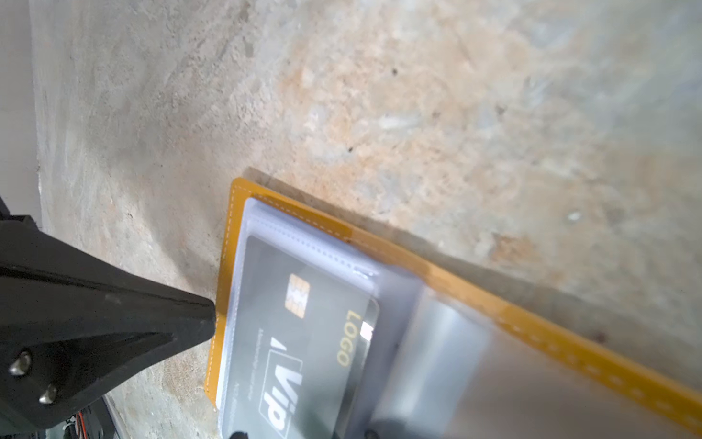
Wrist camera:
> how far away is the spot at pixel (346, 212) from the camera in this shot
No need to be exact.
10 cm
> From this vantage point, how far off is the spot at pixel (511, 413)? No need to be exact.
7 cm
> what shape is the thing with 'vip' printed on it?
rectangle with rounded corners
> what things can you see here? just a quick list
dark grey card, yellow-edged card holder, black gripper finger
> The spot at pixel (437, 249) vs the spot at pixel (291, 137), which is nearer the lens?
The spot at pixel (437, 249)
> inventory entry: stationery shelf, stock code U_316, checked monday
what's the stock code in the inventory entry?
U_316
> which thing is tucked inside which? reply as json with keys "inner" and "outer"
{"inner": "dark grey card", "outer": "clear sleeve of the yellow-edged holder"}
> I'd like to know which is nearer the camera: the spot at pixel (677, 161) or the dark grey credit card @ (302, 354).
The spot at pixel (677, 161)
